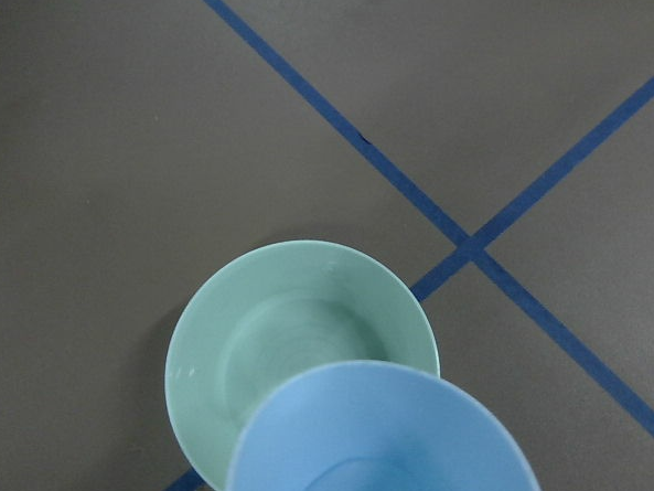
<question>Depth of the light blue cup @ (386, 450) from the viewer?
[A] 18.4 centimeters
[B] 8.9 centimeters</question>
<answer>A</answer>
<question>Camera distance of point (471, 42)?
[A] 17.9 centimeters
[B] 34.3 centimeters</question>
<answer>B</answer>
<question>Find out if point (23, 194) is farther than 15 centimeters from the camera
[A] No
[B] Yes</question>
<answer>B</answer>
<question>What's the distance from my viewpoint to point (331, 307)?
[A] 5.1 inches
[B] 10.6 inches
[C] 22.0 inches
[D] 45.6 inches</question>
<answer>B</answer>
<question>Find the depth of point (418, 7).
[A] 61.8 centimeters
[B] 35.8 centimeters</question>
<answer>B</answer>
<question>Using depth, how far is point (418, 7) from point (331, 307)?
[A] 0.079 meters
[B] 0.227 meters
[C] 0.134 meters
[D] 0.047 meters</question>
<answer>B</answer>
